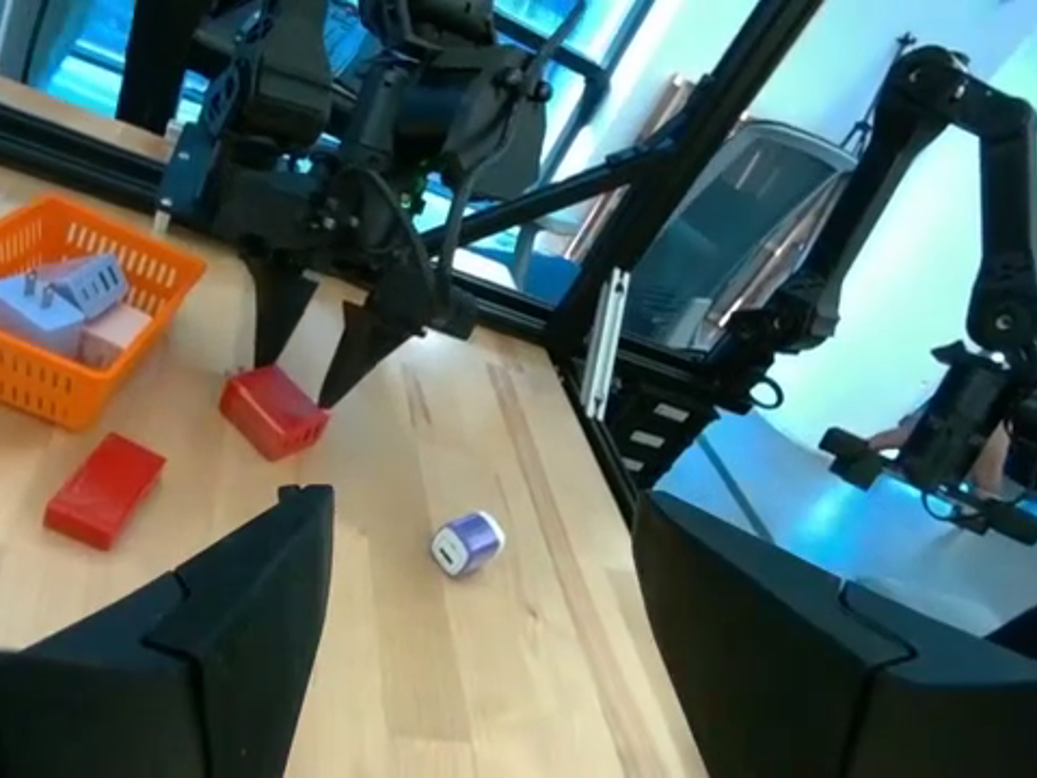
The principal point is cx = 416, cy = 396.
<question>where is the red charger relative to the camera? answer as x, y, z in cm, using x right, y forward, z up.</question>
<answer>[-9.2, 44.7, -1.0]</answer>
